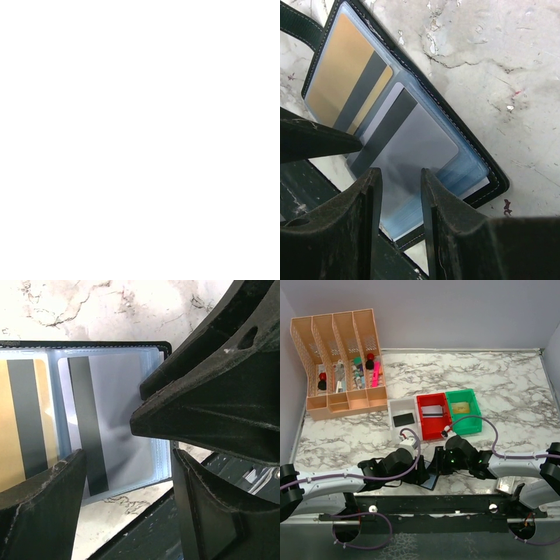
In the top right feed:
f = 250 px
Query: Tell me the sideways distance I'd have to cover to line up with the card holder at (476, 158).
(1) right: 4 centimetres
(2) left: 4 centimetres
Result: 1
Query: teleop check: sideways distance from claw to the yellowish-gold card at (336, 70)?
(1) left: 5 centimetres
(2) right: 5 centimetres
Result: 1
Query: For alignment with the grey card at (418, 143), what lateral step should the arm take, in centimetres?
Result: Right: 1 centimetre.
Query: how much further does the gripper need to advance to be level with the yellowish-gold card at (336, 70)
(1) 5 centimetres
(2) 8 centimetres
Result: 2
